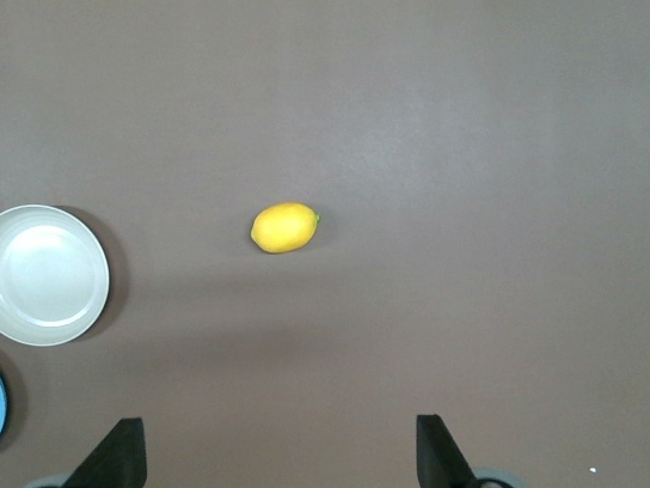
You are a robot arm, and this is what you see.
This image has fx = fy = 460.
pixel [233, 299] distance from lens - 650 millimetres
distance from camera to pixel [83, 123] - 627 millimetres
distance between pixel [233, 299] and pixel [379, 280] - 207 millimetres
